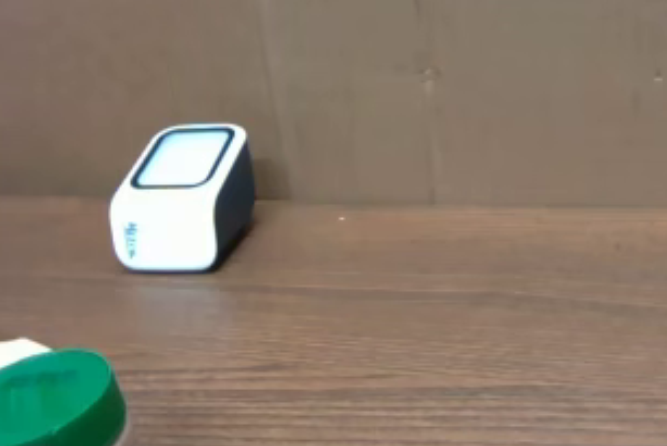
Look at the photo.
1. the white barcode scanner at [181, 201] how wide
11.1cm wide.
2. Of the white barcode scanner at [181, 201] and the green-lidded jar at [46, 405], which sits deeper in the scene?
The white barcode scanner, I'd say.
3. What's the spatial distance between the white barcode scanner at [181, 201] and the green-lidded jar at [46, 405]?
About 28.3cm apart.
